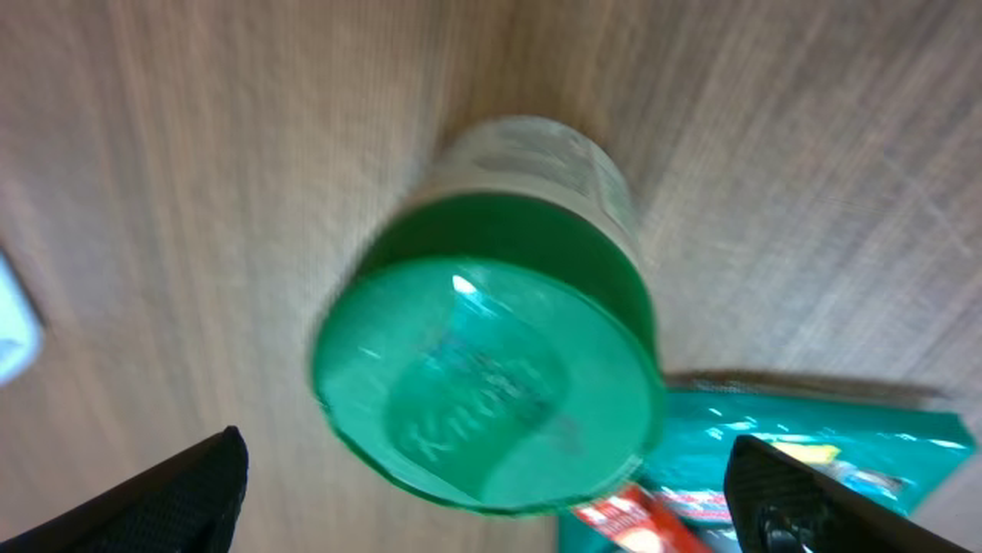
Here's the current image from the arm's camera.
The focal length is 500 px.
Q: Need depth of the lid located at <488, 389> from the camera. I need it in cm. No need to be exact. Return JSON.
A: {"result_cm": 9}
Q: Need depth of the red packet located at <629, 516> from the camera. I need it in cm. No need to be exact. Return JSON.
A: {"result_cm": 19}
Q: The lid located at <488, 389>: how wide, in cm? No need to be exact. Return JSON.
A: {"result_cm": 6}
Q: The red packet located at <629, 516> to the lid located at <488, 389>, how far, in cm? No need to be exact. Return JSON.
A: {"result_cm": 14}
